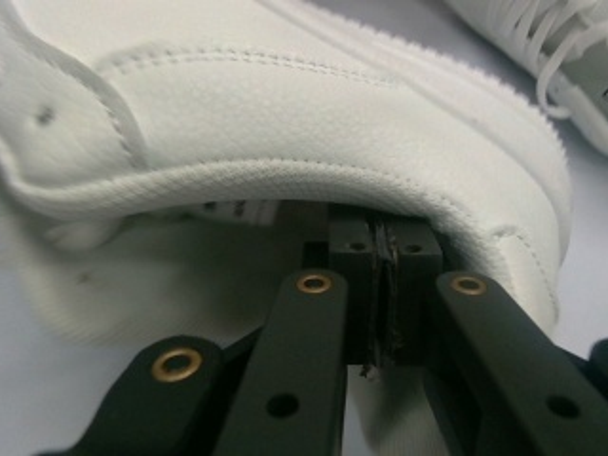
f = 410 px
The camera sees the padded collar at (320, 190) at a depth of 9.3 centimeters.
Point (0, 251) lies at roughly 16.1 centimeters from the camera.
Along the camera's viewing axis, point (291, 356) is 6.1 centimeters out.
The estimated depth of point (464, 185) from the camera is 9.4 centimeters.
